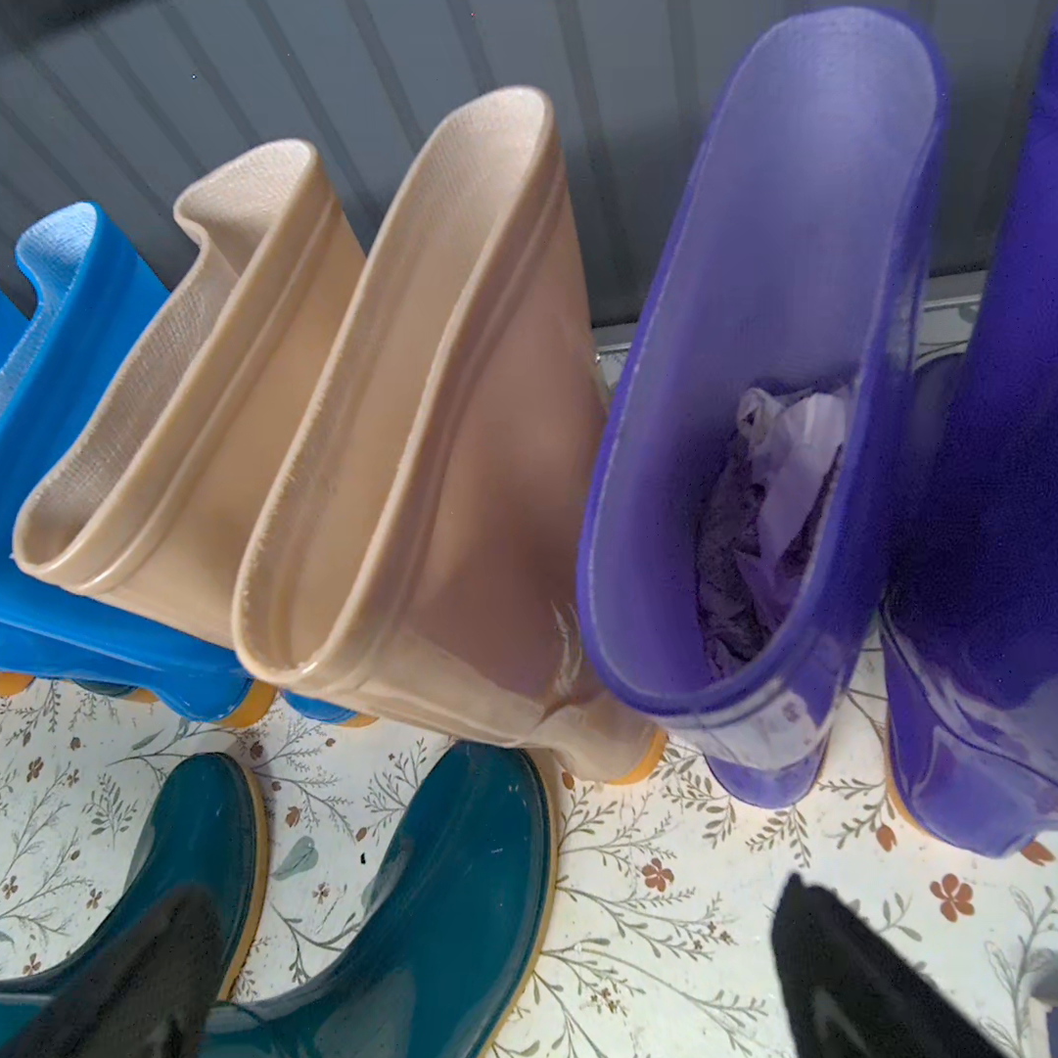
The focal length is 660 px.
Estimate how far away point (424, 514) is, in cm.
15.0
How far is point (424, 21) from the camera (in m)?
0.37
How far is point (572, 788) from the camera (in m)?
0.37
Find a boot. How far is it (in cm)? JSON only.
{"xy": [139, 517], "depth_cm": 18.2}
